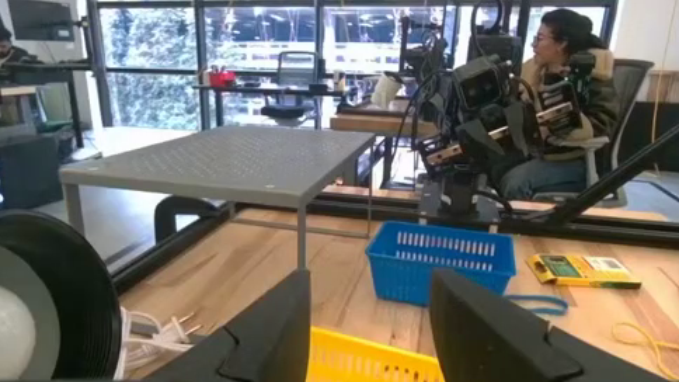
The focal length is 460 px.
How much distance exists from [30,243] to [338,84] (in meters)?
3.902

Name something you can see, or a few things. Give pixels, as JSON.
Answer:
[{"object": "person", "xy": [570, 79]}]

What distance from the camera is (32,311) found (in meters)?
0.241

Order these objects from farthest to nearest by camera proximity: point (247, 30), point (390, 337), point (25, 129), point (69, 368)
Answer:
point (247, 30) → point (25, 129) → point (390, 337) → point (69, 368)

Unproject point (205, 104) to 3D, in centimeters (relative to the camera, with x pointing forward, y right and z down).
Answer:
(432.4, -127.1, -81.5)

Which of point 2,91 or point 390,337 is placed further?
point 2,91

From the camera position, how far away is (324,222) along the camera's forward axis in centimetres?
73.8

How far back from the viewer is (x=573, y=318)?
0.474 m

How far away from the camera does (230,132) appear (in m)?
0.613

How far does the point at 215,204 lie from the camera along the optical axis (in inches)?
28.96

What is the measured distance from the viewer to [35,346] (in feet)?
0.778

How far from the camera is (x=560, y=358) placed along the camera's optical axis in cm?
6.3

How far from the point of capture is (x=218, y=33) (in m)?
4.221

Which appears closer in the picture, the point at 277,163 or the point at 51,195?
the point at 277,163

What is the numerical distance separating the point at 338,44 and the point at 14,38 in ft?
8.334

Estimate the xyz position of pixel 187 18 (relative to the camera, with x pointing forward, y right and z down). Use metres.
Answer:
(4.234, -1.409, -1.587)

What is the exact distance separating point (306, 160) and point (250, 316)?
388 mm

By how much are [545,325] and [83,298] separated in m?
0.260
